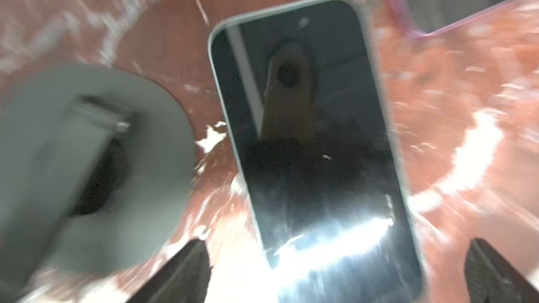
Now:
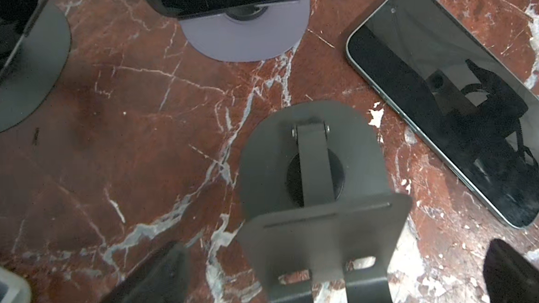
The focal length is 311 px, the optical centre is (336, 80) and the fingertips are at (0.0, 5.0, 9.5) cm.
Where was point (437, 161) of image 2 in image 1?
[252, 228]
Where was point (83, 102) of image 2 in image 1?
out of view
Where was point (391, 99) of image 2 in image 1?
[234, 131]
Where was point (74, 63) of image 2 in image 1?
out of view
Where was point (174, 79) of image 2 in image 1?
out of view
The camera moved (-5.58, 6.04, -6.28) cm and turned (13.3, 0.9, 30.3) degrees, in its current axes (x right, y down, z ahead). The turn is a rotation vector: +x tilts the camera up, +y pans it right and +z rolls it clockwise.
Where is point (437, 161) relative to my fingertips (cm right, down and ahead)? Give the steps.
In image 1: (252, 228)
Lens distortion: small
Without the rotation = (252, 228) rotated by (-13.3, -0.9, -30.3) degrees = (354, 357)
Parallax in y = 357 − 161 = 196 px
Pixels from centre = 357 − 80 = 277 px
Depth = (focal length × move down − pixels from centre × move ahead) ÷ parallax = (311 × 6.04 − 277 × (-6.28)) ÷ 196 = (1878.44 − (-1739.56)) ÷ 196 = 3618 ÷ 196 = 18.5 cm
Right of the camera ≈ 6.0 cm
Down from the camera ≈ 4.5 cm
Offset = (right, down, depth) − fingertips = (6.0, 4.5, 18.5) − (0.0, 5.0, 9.5) = (6.0, -0.5, 9.0) cm
Between the fingers? no
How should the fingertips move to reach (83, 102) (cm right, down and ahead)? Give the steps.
In image 1: out of view, so can't triangulate
Depth ≈ 17.6 cm
Right of the camera = (x − centre x) × depth ÷ focal length = (83 − 336) × 17.6 ÷ 311 = -14.3 cm
Down from the camera = (y − centre y) × depth ÷ focal length = (102 − 80) × 17.6 ÷ 311 = 1.2 cm
Offset = (right, down, depth) − fingertips = (-14.3, 1.2, 17.6) − (0.0, 5.0, 9.5) = (-14.3, -3.8, 8.1) cm
Between the fingers? no
